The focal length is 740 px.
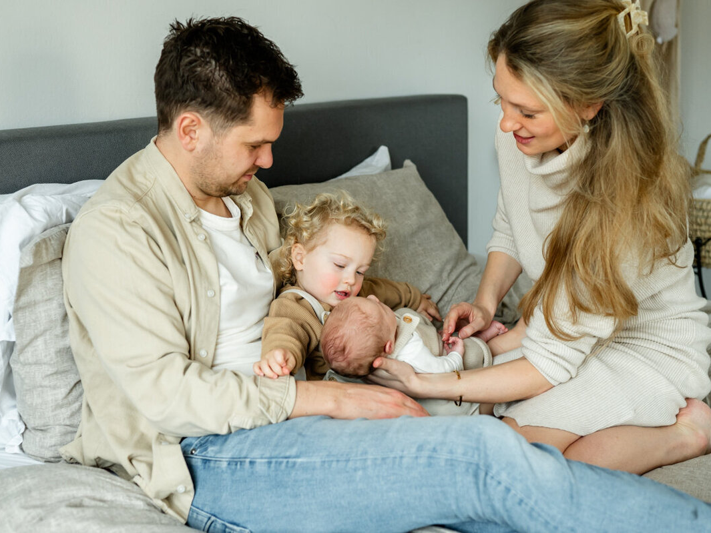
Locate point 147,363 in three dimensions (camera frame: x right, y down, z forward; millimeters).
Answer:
(-378, 178, 1361)

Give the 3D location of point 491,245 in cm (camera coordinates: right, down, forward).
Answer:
(39, -6, 211)

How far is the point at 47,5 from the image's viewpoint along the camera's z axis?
1849mm

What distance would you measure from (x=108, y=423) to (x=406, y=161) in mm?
1424

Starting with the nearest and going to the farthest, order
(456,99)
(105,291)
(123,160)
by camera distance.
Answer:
(105,291) < (123,160) < (456,99)

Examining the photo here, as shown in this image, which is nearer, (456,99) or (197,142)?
(197,142)

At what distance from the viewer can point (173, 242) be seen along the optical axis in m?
1.48

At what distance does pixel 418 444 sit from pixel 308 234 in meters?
0.68

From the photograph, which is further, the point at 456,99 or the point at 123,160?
the point at 456,99

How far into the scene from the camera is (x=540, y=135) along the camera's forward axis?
1.53 m

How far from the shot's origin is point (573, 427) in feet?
5.30

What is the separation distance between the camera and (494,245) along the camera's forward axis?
2089 mm

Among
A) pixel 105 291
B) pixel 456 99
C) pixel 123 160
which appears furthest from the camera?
pixel 456 99

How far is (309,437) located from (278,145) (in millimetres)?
1151

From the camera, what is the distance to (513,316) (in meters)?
2.30

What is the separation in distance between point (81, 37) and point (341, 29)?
0.97 m

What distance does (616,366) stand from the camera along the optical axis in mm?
1653

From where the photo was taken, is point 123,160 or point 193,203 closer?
point 193,203

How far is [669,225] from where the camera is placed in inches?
60.1

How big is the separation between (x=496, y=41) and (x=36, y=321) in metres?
1.10

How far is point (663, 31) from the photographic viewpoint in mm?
3310

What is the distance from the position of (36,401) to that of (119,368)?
303 millimetres

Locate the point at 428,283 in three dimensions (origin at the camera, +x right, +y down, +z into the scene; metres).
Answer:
(0.22, 0.05, 2.24)
